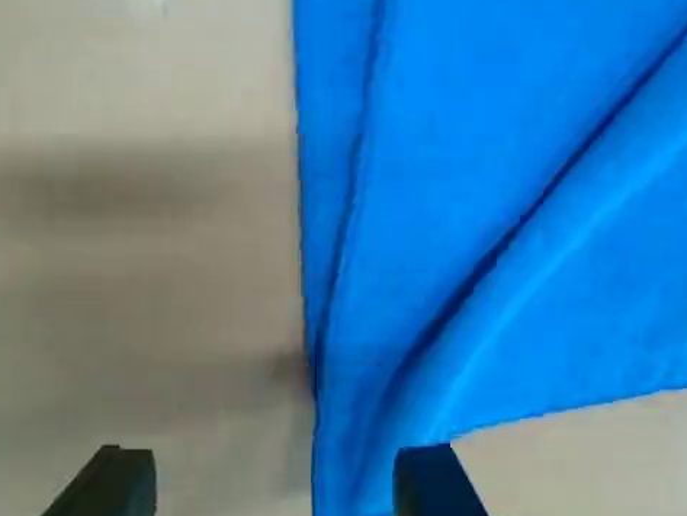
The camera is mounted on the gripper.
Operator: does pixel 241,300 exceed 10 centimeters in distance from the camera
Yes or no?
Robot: Yes
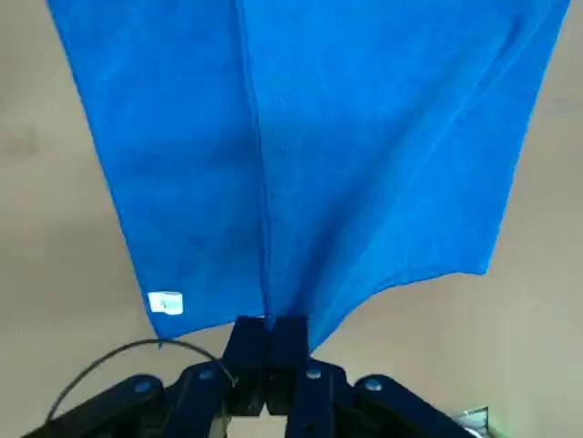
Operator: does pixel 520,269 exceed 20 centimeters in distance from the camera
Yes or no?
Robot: Yes
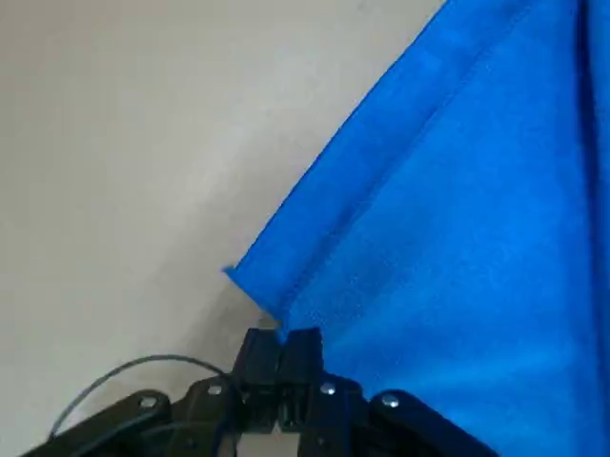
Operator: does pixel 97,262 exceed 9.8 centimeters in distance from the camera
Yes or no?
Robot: Yes
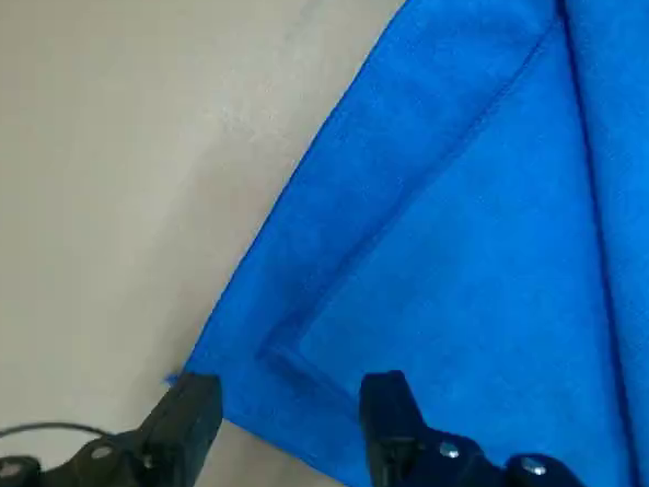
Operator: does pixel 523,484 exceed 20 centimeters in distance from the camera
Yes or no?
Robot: No
